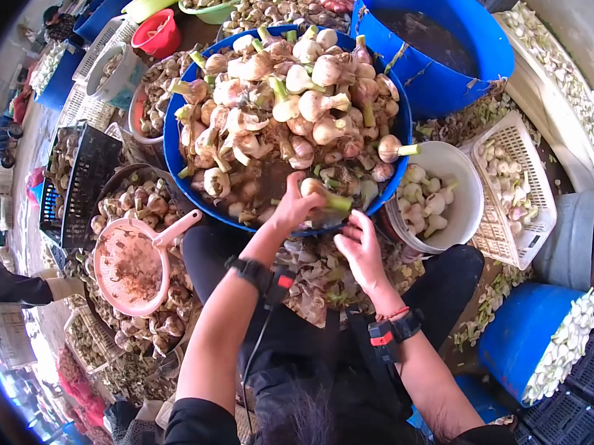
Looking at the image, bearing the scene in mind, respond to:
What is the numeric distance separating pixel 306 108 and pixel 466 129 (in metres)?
0.80

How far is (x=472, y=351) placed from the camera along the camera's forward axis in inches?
34.36

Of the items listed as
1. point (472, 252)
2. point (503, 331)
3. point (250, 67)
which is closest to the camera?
point (250, 67)

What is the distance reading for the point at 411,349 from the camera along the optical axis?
0.956 feet

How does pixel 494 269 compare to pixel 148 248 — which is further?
pixel 494 269

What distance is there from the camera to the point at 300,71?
374 mm

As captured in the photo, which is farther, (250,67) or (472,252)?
(472,252)

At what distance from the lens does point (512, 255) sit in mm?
592

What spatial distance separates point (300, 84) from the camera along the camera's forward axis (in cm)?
38.6

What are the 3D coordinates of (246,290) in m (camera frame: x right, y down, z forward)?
(-0.073, 0.097, 0.321)

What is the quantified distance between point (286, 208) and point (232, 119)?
0.645 ft

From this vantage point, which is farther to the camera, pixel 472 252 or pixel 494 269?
pixel 494 269

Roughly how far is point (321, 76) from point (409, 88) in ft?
1.43

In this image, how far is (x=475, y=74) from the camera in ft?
2.08

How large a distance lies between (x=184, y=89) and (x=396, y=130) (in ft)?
1.71

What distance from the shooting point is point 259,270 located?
1.150ft

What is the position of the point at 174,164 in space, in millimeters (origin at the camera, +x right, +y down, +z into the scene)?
(-305, -137, 510)

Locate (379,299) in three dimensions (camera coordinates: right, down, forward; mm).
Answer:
(126, 121, 336)

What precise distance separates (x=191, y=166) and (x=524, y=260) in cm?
118.6

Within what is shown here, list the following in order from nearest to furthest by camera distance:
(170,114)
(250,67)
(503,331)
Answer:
(250,67), (170,114), (503,331)

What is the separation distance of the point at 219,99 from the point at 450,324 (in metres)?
0.71

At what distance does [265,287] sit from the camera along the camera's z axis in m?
0.36

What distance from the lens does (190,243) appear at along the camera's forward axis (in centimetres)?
44.9
